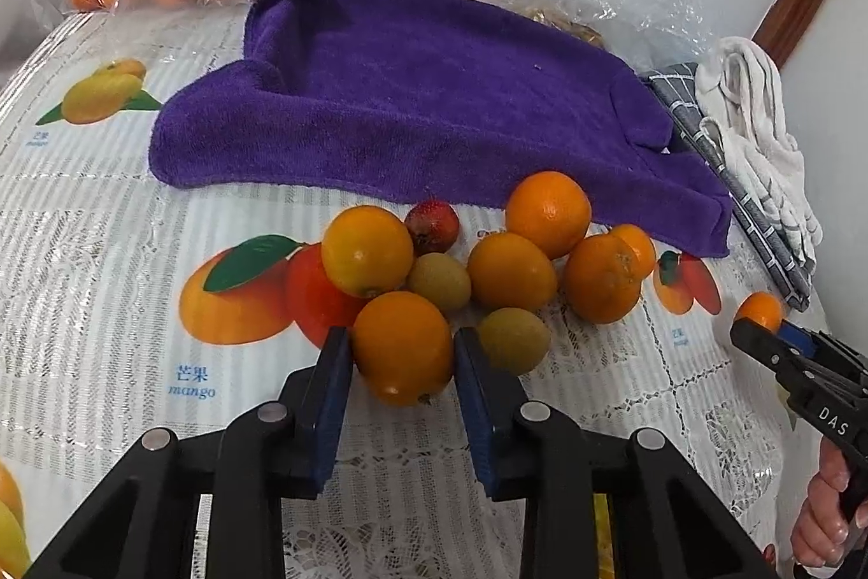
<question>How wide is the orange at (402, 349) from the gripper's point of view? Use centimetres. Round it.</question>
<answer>About 3 centimetres.</answer>
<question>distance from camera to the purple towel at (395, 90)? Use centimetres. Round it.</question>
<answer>About 23 centimetres.</answer>
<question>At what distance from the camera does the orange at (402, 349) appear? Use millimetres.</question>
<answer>About 109 millimetres.</answer>
